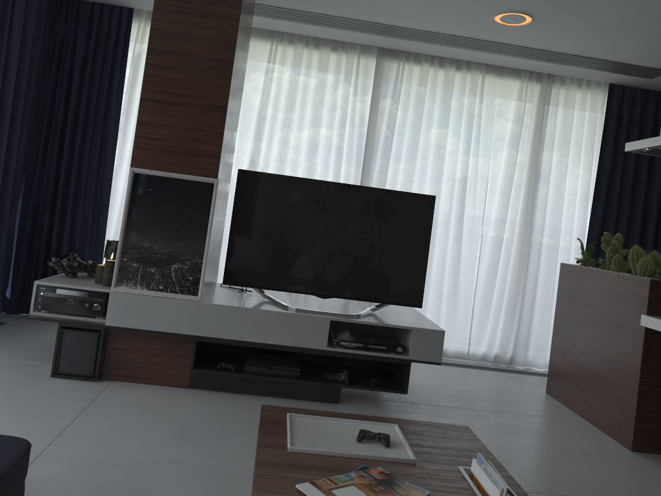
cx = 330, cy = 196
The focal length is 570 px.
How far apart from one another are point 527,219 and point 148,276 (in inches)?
128

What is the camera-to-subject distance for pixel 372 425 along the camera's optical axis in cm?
206

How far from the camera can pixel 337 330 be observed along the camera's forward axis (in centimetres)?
352

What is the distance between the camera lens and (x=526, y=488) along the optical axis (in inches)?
98.8

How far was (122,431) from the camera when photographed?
2.55 meters

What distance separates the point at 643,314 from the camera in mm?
3180

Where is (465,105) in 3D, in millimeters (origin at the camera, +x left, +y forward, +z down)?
(-1175, 4977, -798)

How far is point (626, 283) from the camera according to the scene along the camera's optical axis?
3414mm

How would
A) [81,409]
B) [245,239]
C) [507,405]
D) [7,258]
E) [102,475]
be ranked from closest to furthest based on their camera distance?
[102,475]
[81,409]
[245,239]
[507,405]
[7,258]

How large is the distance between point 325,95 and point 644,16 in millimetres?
2428

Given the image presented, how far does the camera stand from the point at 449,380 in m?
4.20

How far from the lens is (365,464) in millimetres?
1727

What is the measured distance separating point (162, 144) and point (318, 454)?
2084mm

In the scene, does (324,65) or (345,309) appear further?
(324,65)

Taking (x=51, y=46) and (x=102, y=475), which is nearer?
(x=102, y=475)

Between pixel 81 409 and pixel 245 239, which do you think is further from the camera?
pixel 245 239

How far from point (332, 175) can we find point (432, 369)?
1.77 metres

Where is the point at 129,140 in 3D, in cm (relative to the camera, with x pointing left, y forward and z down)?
(168, 476, -47)

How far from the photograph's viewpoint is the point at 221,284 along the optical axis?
3.96 meters

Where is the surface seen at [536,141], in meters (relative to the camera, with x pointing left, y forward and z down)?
(-1.80, 4.99, -0.49)

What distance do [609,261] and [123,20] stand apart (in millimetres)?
4070

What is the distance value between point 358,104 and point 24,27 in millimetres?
2639

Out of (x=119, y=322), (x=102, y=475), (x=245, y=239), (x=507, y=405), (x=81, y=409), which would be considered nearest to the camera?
(x=102, y=475)
